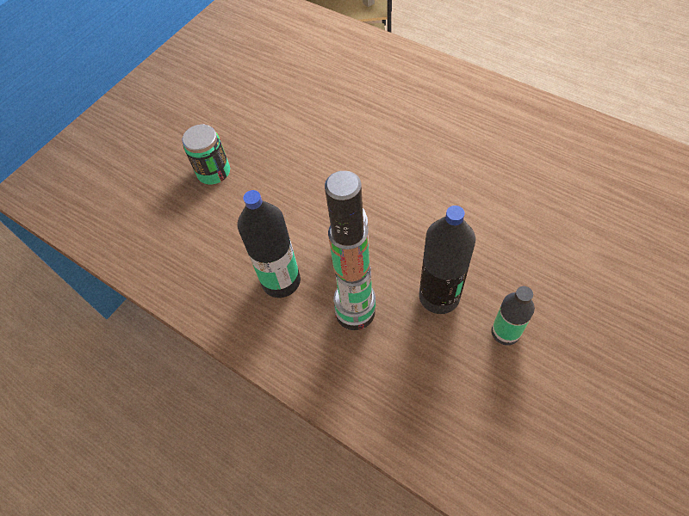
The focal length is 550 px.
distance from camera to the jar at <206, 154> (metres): 1.29
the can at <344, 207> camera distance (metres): 0.80
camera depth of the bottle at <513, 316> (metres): 1.02
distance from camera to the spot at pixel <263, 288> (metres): 1.20
